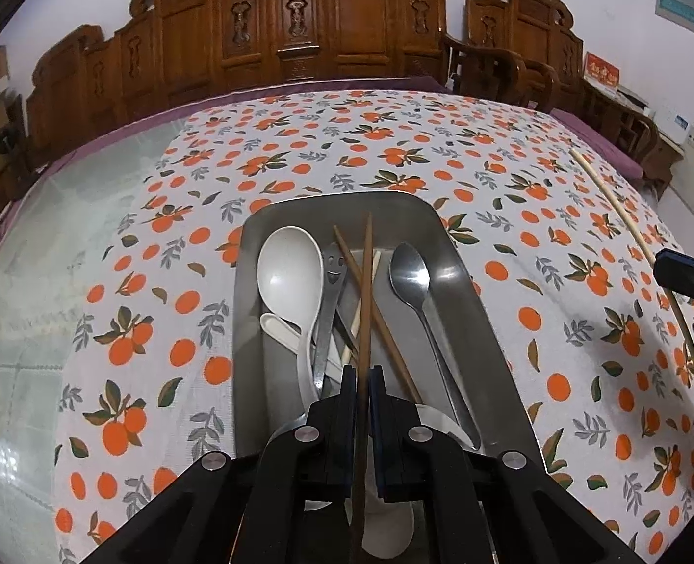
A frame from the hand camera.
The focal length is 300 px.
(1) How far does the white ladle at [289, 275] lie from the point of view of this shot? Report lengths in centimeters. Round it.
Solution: 19 cm
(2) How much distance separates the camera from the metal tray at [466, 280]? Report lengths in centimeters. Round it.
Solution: 15 cm
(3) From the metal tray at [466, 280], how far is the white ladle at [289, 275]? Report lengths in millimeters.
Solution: 105 mm
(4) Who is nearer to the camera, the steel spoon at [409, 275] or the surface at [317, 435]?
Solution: The surface at [317, 435]
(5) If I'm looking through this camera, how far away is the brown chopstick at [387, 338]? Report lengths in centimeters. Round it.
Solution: 18 cm
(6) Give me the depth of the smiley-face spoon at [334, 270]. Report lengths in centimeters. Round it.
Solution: 20 cm
